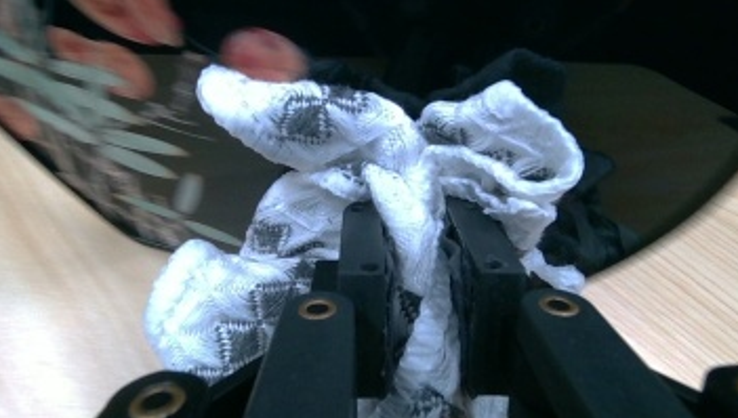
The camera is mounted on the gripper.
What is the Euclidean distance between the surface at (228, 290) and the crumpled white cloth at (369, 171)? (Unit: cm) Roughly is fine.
About 4 cm apart.

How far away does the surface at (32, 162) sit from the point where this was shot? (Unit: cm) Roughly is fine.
I'd say 16 cm.

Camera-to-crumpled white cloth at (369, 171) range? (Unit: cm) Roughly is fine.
It's 9 cm away.

